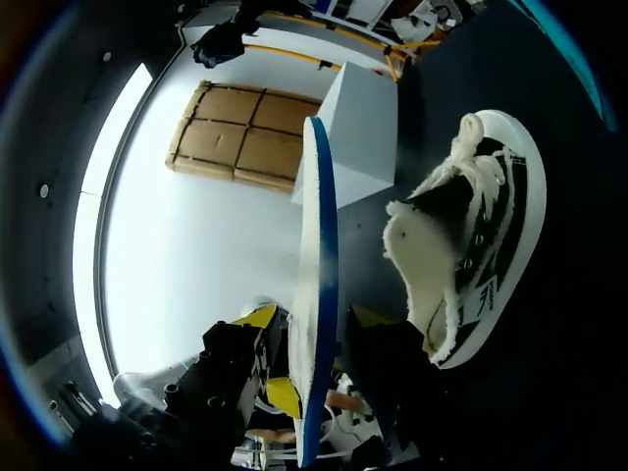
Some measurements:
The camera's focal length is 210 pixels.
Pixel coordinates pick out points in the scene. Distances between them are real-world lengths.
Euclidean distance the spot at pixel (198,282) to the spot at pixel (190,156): 0.94 m
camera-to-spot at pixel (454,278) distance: 0.10 m
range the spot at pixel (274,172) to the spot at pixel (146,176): 1.13 m
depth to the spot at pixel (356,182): 0.39 m
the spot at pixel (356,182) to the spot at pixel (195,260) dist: 1.40 m
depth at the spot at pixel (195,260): 1.35 m
